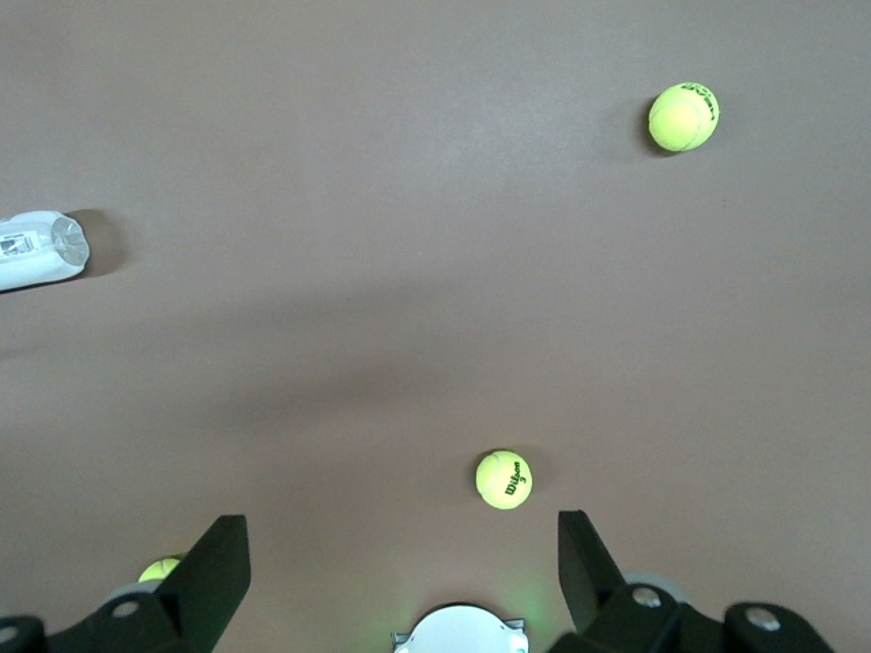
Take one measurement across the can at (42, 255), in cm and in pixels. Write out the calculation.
Physical size ~ 7.6 cm
Edge pixels: (33, 210), (47, 281)
Apparent size = sqrt((47 - 33)**2 + (281 - 210)**2) = 72 px
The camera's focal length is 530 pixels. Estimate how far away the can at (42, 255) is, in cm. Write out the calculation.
Depth = focal length * physical size / apparent size = 530 * 7.6 / 72 = 55.9 cm
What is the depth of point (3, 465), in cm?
67.4
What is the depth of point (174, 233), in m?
0.604
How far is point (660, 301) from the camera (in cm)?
62.3
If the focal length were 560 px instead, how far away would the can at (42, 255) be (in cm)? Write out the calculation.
Depth = focal length * physical size / apparent size = 560 * 7.6 / 72 = 59.1 cm
